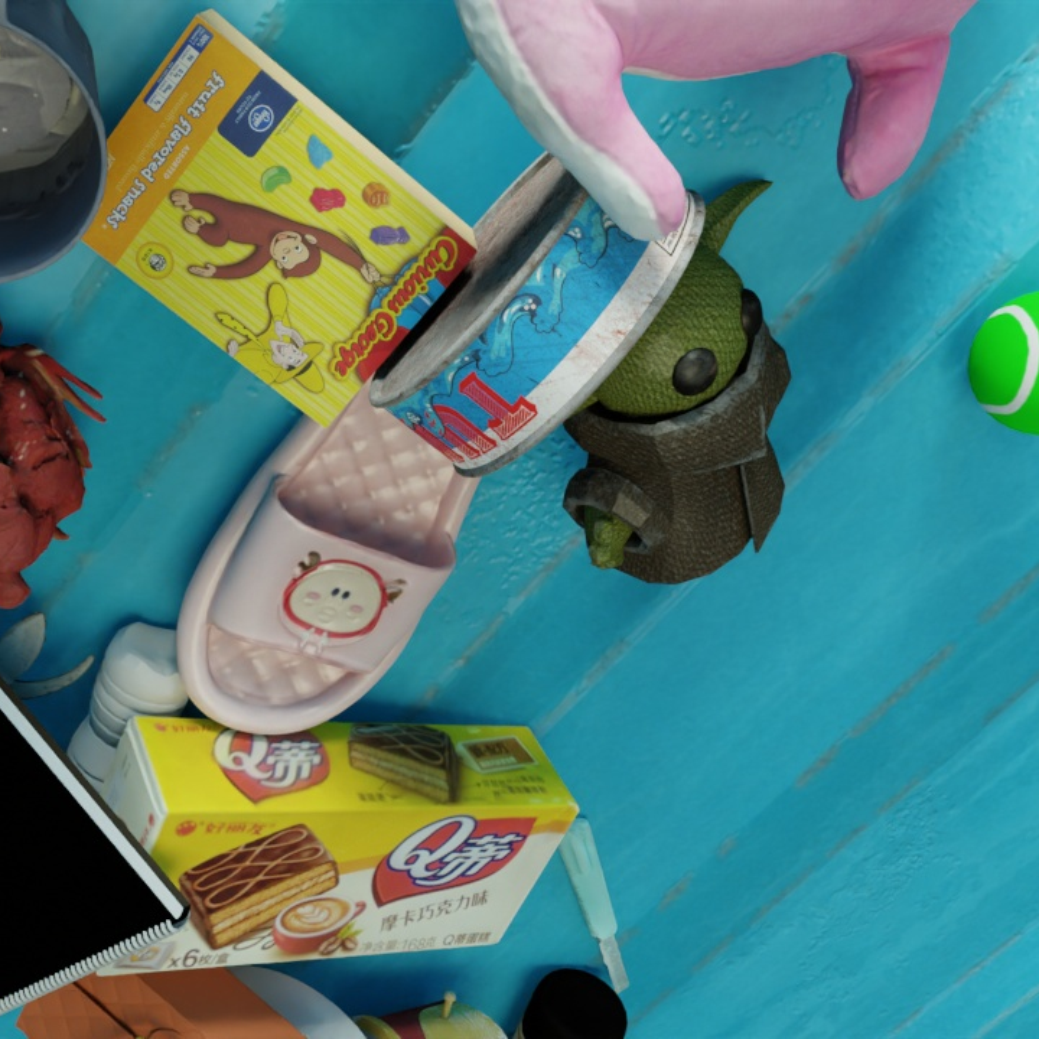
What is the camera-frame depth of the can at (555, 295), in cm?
47.6
